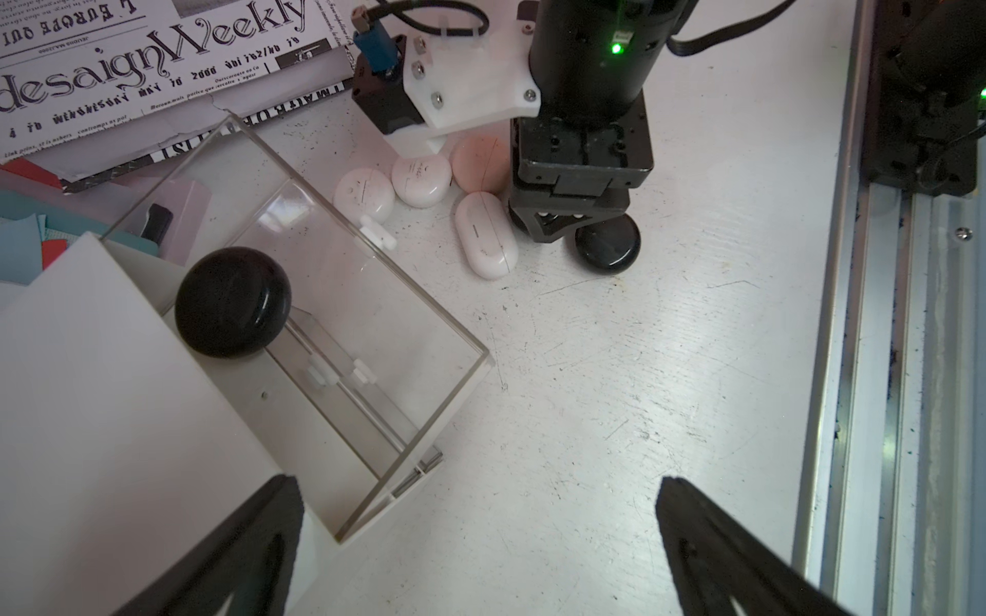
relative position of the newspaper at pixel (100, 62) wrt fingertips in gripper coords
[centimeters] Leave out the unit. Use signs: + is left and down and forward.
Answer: [28.9, -12.1, 23.8]
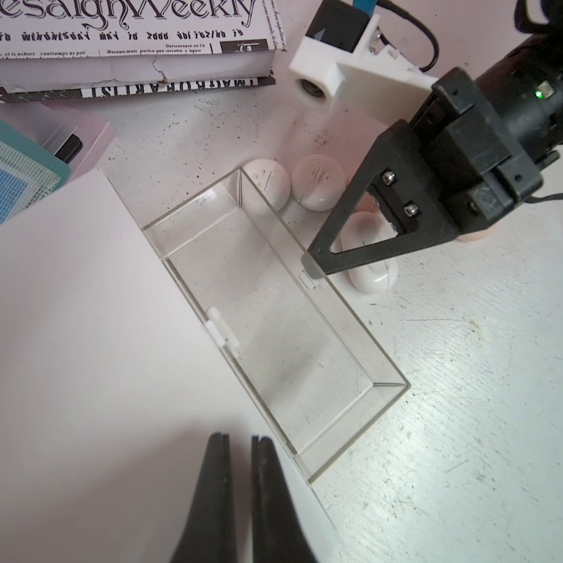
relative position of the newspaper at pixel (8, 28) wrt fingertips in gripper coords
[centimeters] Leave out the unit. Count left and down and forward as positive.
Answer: [18.7, -13.7, 22.6]
